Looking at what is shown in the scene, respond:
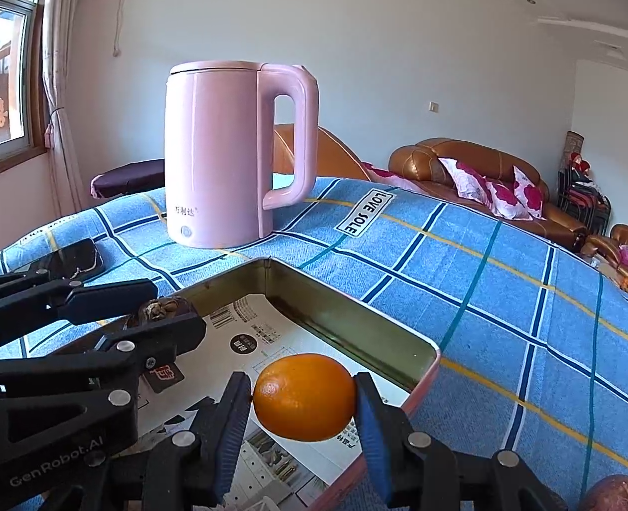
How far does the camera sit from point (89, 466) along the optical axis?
48 millimetres

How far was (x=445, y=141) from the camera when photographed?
92.44 inches

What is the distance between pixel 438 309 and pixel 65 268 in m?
0.392

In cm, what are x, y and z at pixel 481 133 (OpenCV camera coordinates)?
(165.3, -126.9, 256.1)

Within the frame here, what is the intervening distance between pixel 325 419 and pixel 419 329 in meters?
0.164

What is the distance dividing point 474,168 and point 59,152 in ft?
10.079

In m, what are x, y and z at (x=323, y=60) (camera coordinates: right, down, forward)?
(0.085, -1.475, 1.973)

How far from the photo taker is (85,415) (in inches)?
2.19

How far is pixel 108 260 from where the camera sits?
30.0 centimetres

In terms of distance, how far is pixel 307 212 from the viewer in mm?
410

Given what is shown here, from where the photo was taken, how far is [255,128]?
30.9 cm

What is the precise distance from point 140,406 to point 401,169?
2393 mm

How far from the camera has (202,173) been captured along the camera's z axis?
1.021 feet

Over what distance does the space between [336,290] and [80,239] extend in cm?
33.5

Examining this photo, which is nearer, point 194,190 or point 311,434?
point 311,434

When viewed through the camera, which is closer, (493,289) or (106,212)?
(493,289)

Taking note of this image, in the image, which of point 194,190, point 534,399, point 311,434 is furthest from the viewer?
point 194,190

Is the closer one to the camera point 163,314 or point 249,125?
point 163,314

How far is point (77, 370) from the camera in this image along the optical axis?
69mm

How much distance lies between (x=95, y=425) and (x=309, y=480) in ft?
0.365

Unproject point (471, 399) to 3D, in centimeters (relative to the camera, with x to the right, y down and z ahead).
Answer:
(10.9, 9.3, 17.3)

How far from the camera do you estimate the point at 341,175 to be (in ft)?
3.565

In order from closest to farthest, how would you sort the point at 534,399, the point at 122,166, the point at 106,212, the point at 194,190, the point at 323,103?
the point at 534,399 < the point at 194,190 < the point at 106,212 < the point at 122,166 < the point at 323,103
